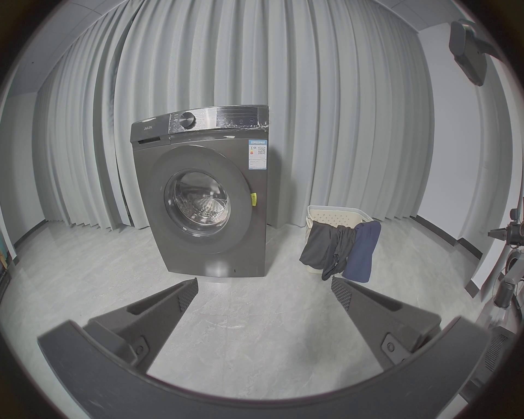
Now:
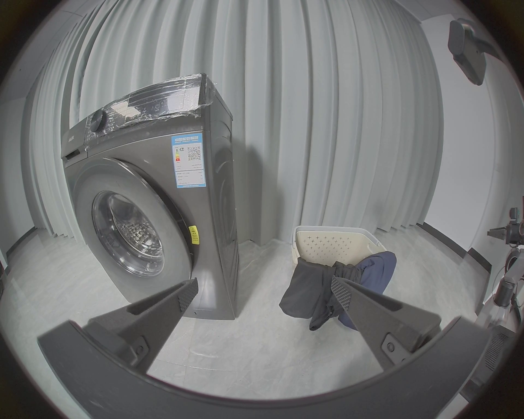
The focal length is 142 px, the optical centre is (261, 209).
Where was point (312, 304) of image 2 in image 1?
[323, 253]
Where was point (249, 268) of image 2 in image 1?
[270, 243]
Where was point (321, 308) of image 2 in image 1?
[330, 259]
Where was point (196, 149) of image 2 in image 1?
[263, 148]
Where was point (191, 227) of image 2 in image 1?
[252, 194]
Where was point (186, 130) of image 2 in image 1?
[258, 137]
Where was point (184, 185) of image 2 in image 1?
[253, 167]
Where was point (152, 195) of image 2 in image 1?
[237, 171]
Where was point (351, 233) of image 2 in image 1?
[348, 212]
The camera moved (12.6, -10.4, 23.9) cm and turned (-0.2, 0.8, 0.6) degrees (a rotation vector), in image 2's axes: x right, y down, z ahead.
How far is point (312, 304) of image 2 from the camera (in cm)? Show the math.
Same point in image 1: (323, 253)
Lens distortion: too large to triangulate
Depth by eye ≈ 38.5 cm
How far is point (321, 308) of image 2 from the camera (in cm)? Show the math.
Same point in image 1: (330, 259)
Lens distortion: too large to triangulate
Depth by eye ≈ 39.7 cm
